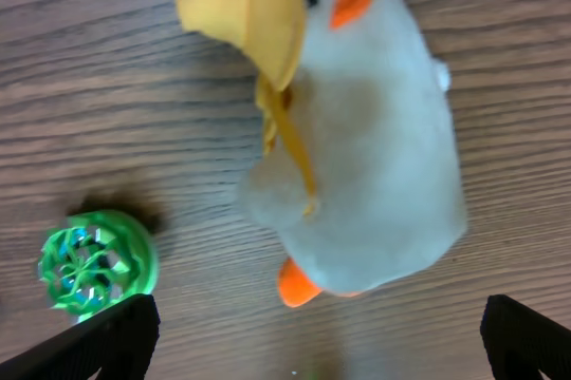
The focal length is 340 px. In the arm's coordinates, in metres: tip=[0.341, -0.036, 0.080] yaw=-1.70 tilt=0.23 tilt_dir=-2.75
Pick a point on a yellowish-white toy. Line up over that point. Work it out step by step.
Yellowish-white toy: pixel (351, 188)
Spot straight below the gripper: (307, 263)
Error right in the image ≈ 0.014 m
Error up in the image ≈ 0.025 m
Image right, in the arm's axes = (cos(yaw), sin(yaw)) = (cos(-1.70), sin(-1.70)) = (-0.129, -0.992)
Image up, in the arm's axes = (-sin(yaw), cos(yaw)) = (0.992, -0.129)
Move = error right * image right + error up * image up = 0.014 * (-0.129, -0.992) + 0.025 * (0.992, -0.129) = (0.023, -0.017) m
Goal = tip + move = (0.341, -0.036) + (0.023, -0.017) = (0.364, -0.053) m
Distance to move = sqrt(0.023^2 + (-0.017)^2) = 0.029 m
Lined up before moving (within 0.02 m)? 0.029 >= 0.02, so no
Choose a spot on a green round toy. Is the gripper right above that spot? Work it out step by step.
Green round toy: pixel (97, 264)
Spot straight below the gripper: (307, 263)
Error right in the image ≈ -0.094 m
Error up in the image ≈ -0.037 m
Image right, in the arm's axes = (cos(yaw), sin(yaw)) = (cos(-1.70), sin(-1.70)) = (-0.129, -0.992)
Image up, in the arm's axes = (-sin(yaw), cos(yaw)) = (0.992, -0.129)
Move = error right * image right + error up * image up = -0.094 * (-0.129, -0.992) + (-0.037) * (0.992, -0.129) = (-0.025, 0.098) m
Goal = tip + move = (0.341, -0.036) + (-0.025, 0.098) = (0.316, 0.062) m
Distance to move = sqrt((-0.025)^2 + 0.098^2) = 0.101 m
Lined up (within 0.02 m)? 0.101 >= 0.02, so no
